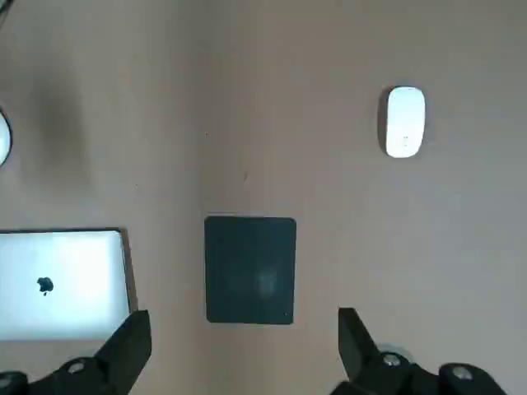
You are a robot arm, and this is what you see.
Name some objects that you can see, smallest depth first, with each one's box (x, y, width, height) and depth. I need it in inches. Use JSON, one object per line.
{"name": "white computer mouse", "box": [385, 86, 41, 72], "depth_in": 19.9}
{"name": "white computer mouse", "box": [0, 111, 12, 55], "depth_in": 21.6}
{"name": "silver laptop", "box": [0, 230, 129, 111], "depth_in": 23.5}

